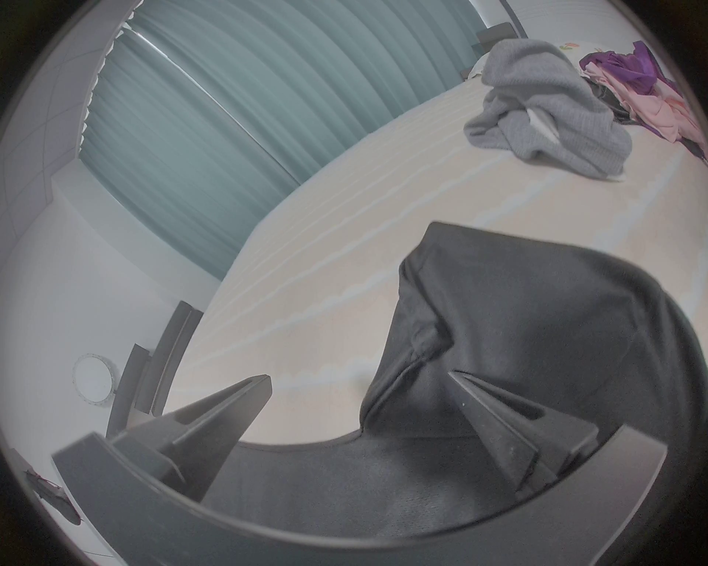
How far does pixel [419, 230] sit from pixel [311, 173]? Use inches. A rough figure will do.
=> 52
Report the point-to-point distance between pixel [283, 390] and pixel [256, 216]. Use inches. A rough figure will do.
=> 66
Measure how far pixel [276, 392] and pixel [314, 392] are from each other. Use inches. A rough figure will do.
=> 2
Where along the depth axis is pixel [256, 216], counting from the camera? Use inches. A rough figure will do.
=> 59
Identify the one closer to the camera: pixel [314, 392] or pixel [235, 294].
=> pixel [314, 392]
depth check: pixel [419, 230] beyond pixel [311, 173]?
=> nope
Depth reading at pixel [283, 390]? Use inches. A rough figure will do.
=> 6
